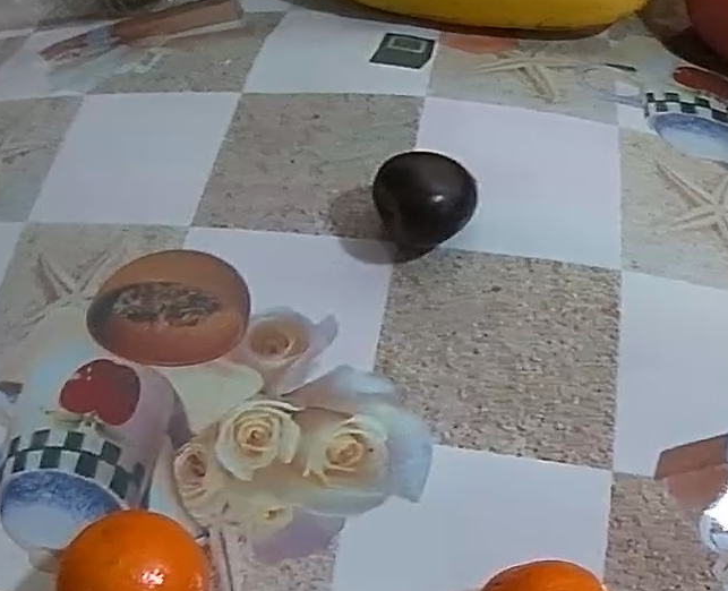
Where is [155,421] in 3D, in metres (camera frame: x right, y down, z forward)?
(-0.059, 0.034, 0.187)

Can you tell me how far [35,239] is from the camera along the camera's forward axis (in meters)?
0.228

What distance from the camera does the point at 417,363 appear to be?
7.46 inches

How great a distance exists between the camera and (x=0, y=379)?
200mm

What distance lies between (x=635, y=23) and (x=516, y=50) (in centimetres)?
6.3

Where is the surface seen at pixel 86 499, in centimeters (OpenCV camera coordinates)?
(-7.8, 5.4, 17.7)

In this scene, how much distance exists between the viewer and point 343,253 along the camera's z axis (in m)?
0.211

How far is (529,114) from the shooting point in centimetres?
23.5

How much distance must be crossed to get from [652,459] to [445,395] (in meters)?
0.058

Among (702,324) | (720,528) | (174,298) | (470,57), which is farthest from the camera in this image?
(470,57)

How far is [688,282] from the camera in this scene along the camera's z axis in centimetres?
19.6

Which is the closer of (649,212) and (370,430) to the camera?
(370,430)

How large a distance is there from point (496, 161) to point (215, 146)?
0.315ft

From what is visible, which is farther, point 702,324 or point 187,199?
point 187,199

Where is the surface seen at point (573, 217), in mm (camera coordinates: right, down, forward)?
(64, -26, 210)

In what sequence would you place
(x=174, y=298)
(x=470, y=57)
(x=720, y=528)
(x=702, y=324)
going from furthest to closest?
(x=470, y=57)
(x=174, y=298)
(x=702, y=324)
(x=720, y=528)

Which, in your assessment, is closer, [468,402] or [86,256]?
[468,402]

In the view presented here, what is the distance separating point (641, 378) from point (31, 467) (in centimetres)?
17.7

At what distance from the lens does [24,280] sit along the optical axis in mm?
220

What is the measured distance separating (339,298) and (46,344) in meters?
0.094

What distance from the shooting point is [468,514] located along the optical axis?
16.6cm

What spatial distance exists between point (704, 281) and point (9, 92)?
28.5 centimetres

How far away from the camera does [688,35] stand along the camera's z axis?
0.873 feet
